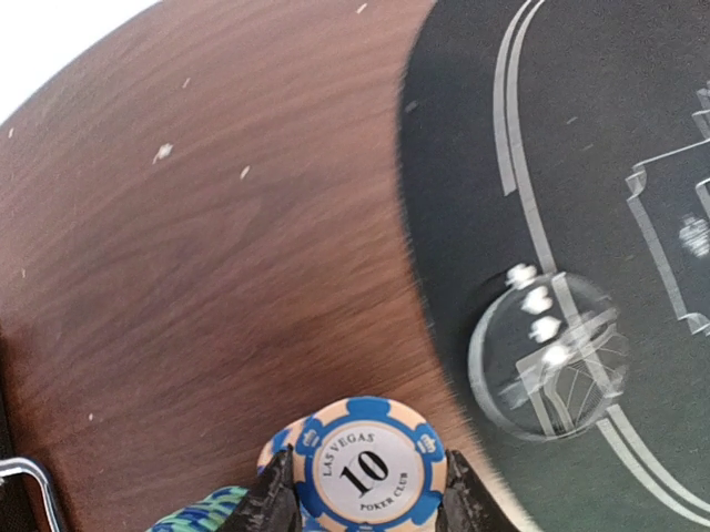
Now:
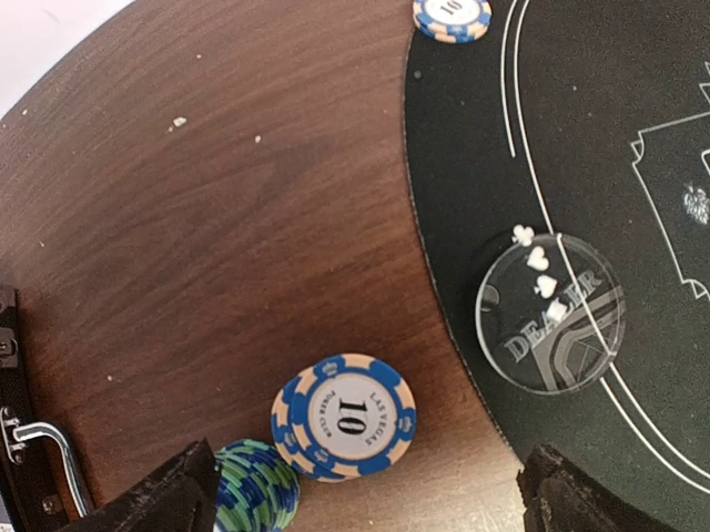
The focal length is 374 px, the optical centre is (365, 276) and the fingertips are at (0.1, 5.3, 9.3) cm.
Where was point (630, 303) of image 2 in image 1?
[631, 341]
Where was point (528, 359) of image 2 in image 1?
[526, 405]
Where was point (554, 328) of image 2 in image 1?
[552, 372]
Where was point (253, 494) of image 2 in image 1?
out of view
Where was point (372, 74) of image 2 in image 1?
[365, 105]
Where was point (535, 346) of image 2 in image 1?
[533, 391]
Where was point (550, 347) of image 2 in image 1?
[549, 391]
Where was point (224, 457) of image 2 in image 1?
[210, 507]
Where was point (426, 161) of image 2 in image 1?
[421, 197]
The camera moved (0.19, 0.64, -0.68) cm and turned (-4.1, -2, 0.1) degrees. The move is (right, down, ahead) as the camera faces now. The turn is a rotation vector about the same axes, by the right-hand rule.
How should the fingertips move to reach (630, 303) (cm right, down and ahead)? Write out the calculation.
In image 1: (631, 341)
Lens distortion: too large to triangulate
Depth: about 12.8 cm
Right of the camera: about 11.0 cm
Down from the camera: about 1.1 cm
Offset = (right, down, depth) - fingertips = (11.0, 1.1, 12.8) - (0.1, 5.3, 9.3) = (10.9, -4.2, 3.5) cm
Between the fingers? no
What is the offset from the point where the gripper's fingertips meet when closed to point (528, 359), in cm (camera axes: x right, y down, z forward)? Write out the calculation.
In image 1: (526, 405)
Lens distortion: too large to triangulate
Depth: about 12.6 cm
Right of the camera: about 6.0 cm
Down from the camera: about 3.0 cm
Offset = (right, down, depth) - fingertips = (6.0, 3.0, 12.6) - (0.1, 5.3, 9.3) = (5.9, -2.3, 3.3) cm
Between the fingers? no
